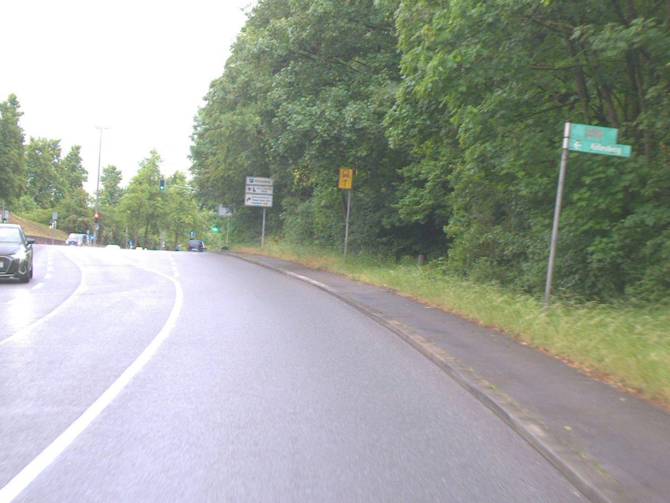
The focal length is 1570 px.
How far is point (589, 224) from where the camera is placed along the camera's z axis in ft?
83.3

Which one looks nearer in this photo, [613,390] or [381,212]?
[613,390]

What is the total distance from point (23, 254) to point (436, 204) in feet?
40.6

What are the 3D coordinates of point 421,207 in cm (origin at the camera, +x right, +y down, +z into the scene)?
(256, -128, 4621)

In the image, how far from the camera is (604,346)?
15.5 m

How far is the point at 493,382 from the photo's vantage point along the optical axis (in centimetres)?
1458

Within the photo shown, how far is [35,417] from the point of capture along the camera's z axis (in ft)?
40.4

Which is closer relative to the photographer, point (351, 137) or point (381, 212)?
point (351, 137)

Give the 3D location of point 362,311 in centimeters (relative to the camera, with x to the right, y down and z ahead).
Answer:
(49, 105, 2747)

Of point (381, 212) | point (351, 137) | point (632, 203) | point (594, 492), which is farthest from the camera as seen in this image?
point (381, 212)

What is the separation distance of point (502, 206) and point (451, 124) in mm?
1993

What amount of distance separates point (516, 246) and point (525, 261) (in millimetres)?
675

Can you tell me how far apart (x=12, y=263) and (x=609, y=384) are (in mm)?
25841

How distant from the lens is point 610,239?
25.1 meters

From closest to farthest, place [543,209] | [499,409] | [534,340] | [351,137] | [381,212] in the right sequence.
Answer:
[499,409] < [534,340] < [543,209] < [351,137] < [381,212]

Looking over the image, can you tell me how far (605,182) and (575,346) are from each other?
8.16 m

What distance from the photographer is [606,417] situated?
1222 cm

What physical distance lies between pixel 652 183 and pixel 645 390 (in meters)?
11.9

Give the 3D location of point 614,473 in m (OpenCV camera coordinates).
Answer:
(1.68, 1.32, 9.38)

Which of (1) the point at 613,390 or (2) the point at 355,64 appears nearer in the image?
(1) the point at 613,390

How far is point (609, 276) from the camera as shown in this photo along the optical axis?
87.6 ft

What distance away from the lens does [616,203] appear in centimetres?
2506

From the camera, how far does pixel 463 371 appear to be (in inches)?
627
